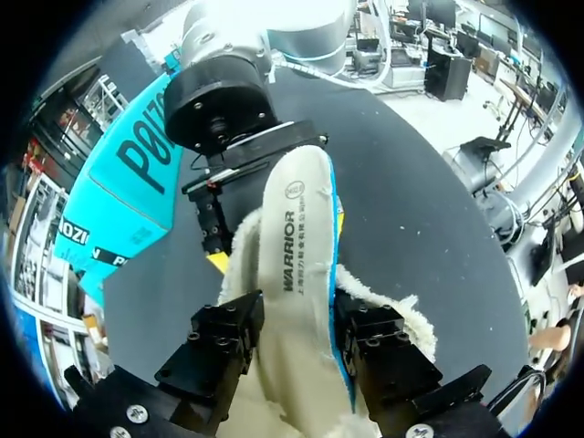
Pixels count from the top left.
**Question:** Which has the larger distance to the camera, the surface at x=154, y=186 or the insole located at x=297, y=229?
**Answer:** The surface at x=154, y=186.

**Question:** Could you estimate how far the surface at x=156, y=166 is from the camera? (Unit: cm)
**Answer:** 23.1 cm.

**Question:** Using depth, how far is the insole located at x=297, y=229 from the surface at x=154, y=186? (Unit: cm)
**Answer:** 23.3 cm.

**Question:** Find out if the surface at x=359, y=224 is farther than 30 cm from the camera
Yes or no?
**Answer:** No.

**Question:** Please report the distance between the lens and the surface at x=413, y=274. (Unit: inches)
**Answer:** 5.7 in.

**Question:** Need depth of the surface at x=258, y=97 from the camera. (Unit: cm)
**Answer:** 10.3 cm.

